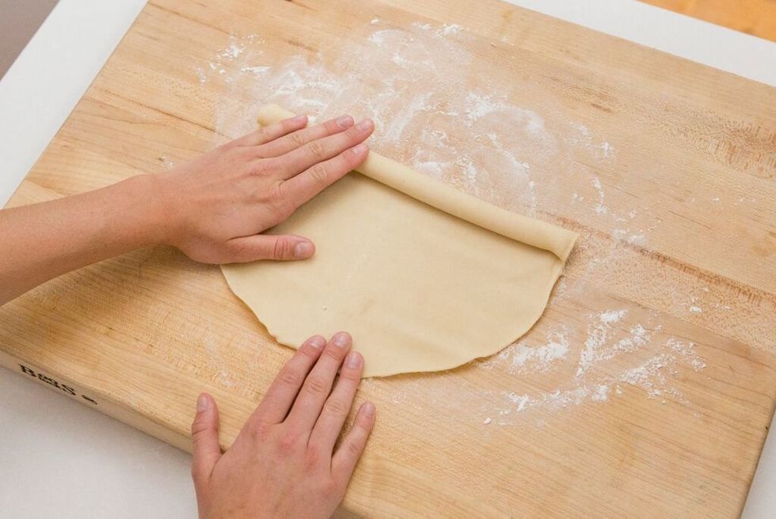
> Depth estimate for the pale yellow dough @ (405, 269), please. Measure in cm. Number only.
87.1
